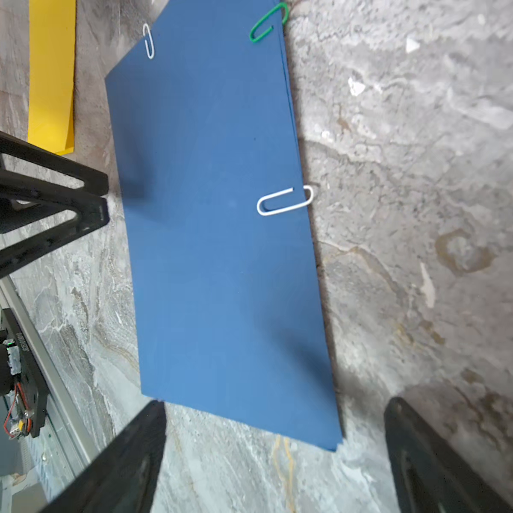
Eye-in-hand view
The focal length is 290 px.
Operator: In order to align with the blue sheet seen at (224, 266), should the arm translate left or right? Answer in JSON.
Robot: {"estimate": "left"}
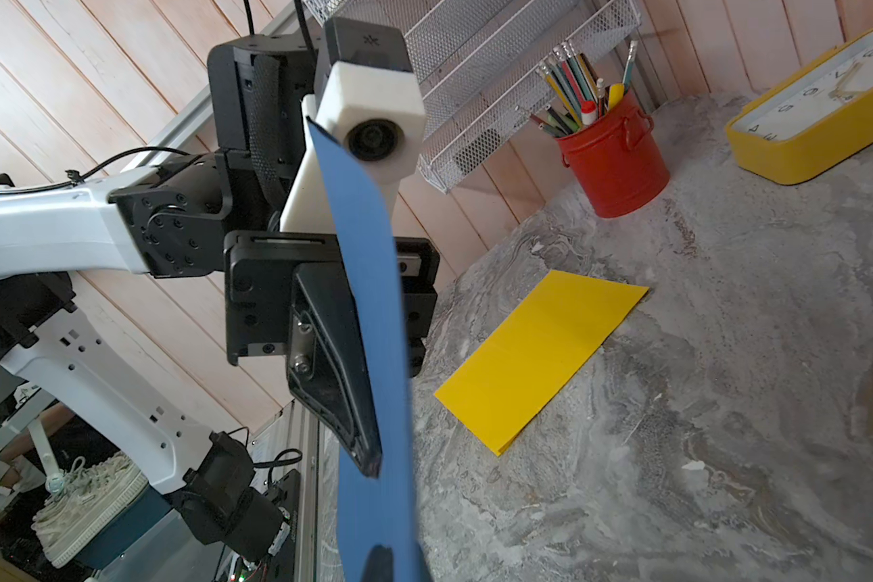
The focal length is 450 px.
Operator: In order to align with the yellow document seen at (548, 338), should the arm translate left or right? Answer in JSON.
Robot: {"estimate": "right"}
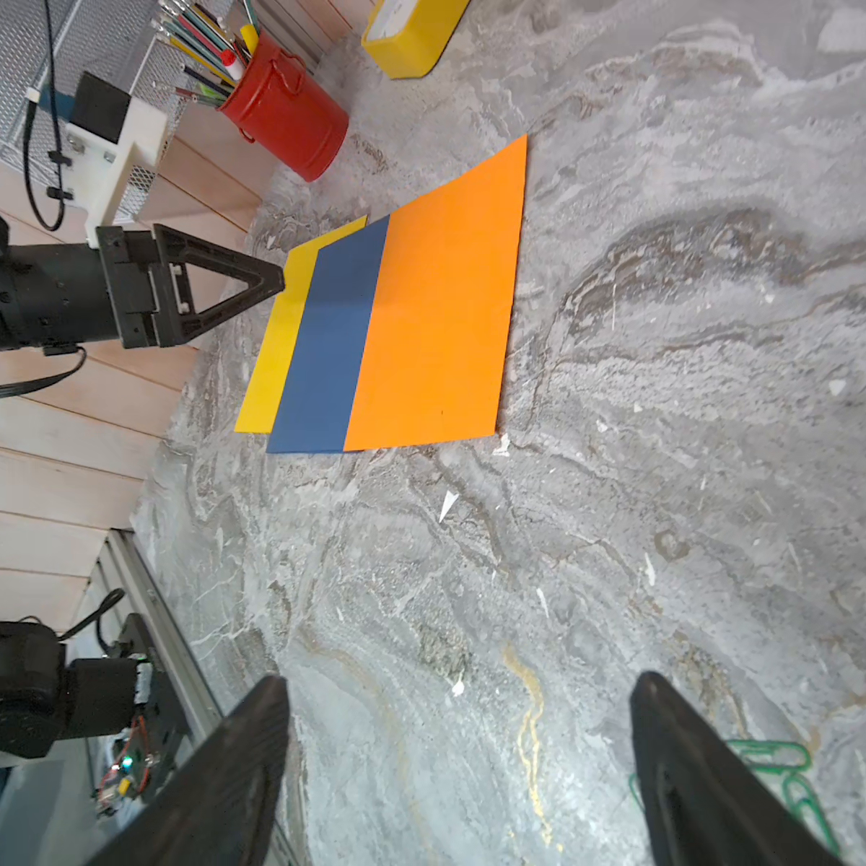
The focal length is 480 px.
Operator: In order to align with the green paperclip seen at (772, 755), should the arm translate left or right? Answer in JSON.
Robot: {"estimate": "right"}
